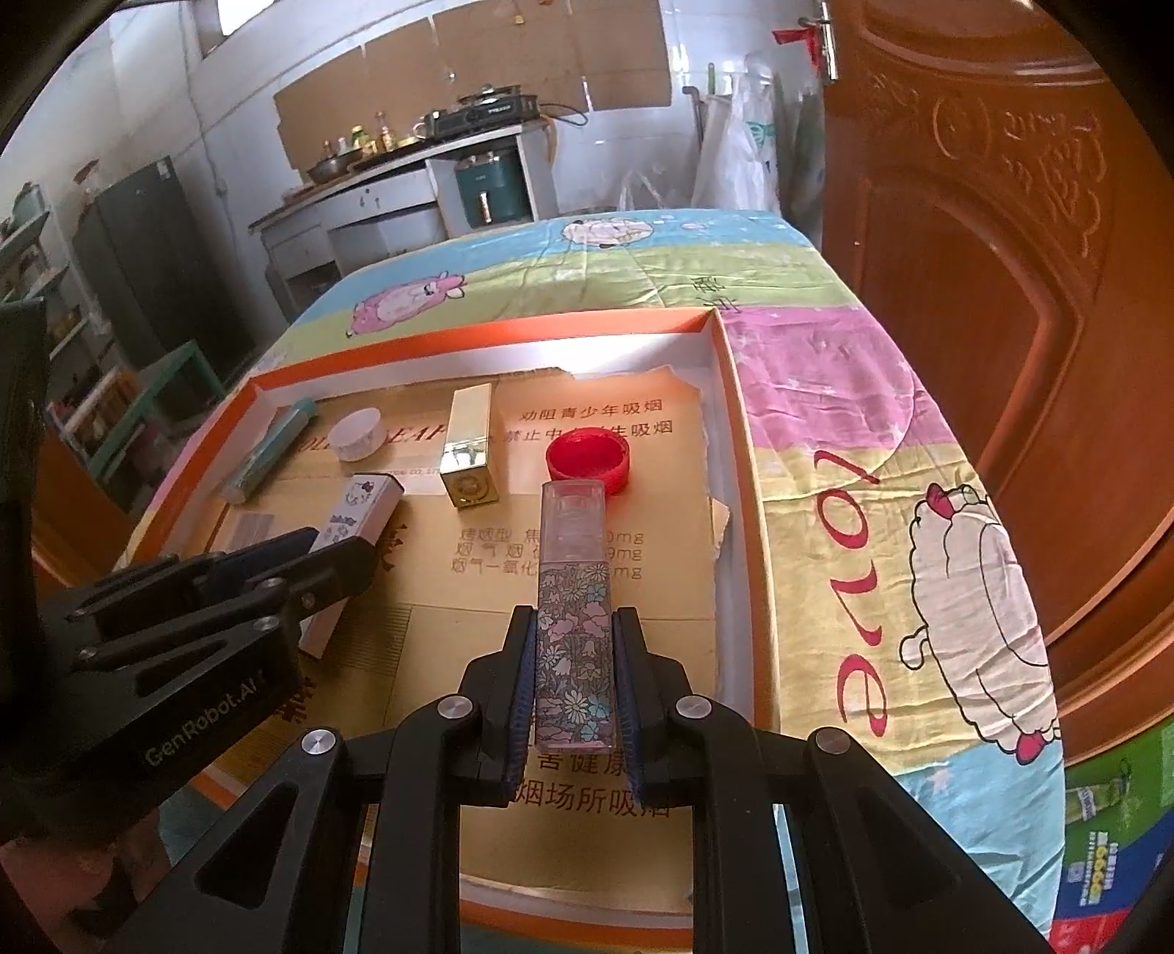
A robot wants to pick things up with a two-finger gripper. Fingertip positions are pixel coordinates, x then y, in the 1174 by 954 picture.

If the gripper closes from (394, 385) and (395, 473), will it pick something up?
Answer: No

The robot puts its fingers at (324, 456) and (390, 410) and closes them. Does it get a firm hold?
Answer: Yes

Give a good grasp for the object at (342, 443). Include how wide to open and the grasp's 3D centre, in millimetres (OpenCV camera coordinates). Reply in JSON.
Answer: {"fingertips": [[319, 467], [401, 410]], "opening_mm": 52, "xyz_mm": [-112, -33, 212]}

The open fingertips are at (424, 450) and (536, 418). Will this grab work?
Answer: Yes

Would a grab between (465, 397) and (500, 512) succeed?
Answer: Yes

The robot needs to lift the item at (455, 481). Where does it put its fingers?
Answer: [[433, 457], [526, 436]]

